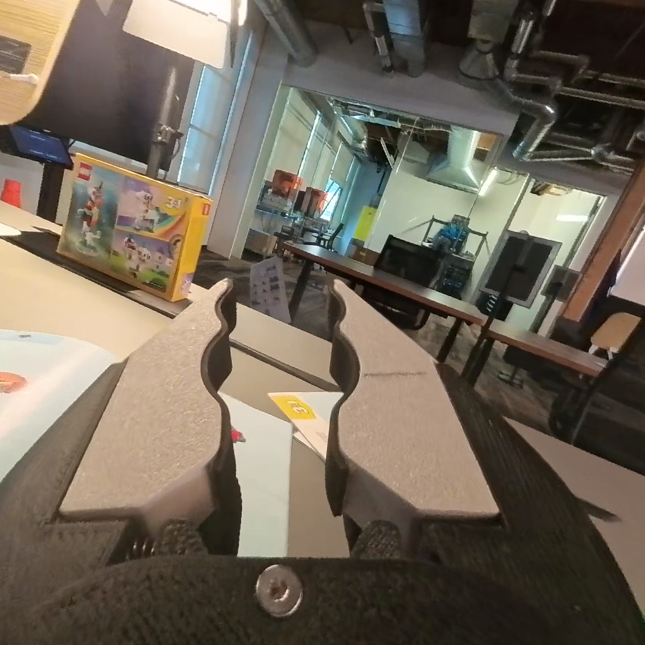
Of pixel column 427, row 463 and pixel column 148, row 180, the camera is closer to pixel column 427, row 463.
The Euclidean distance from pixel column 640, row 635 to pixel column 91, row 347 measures 32 cm.
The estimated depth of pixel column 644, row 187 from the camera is 428 cm.
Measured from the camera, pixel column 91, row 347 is 28 cm away.
